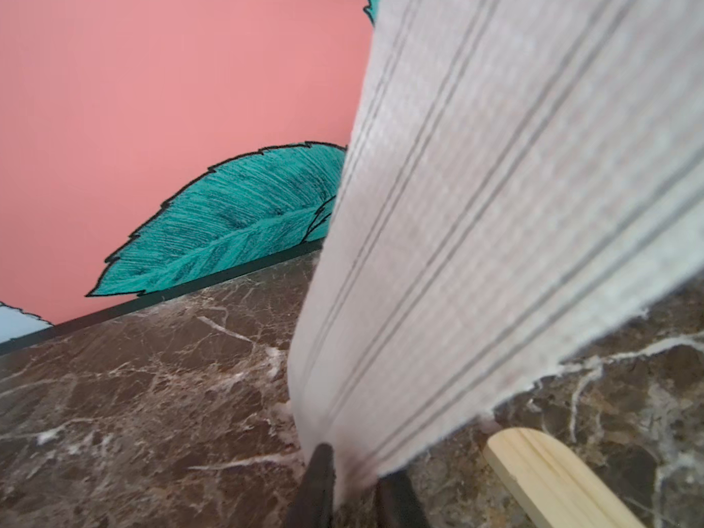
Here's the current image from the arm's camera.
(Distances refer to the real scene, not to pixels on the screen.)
The spot at pixel (378, 500) lies at a distance from the spot at pixel (153, 443) of about 14.5 cm.
The actual distance between the spot at pixel (108, 331) and the spot at pixel (203, 495) is close to 12.6 cm.
From where the picture was taken, the spot at pixel (378, 500) is about 7.8 cm away.
The distance between the lens and the spot at pixel (153, 443) is 17.1 cm.
In the real scene, the spot at pixel (78, 55) and the spot at pixel (56, 139) are separated by 4.7 cm, point to point.
